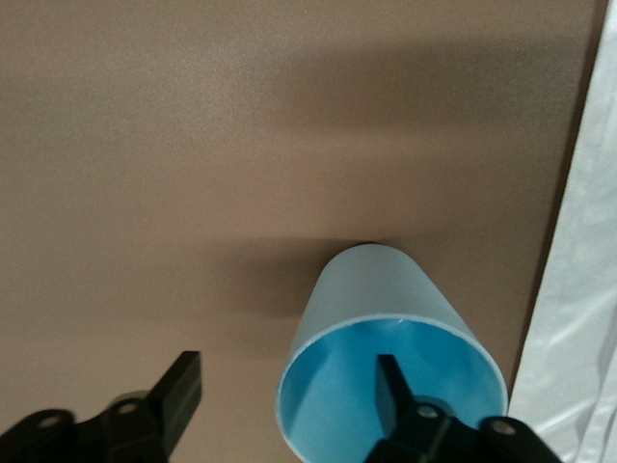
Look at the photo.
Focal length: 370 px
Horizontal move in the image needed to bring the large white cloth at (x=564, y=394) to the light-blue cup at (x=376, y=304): left.
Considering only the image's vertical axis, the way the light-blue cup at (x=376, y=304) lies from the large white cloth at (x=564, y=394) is up.
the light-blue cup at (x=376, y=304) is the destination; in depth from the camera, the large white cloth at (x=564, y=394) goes closer
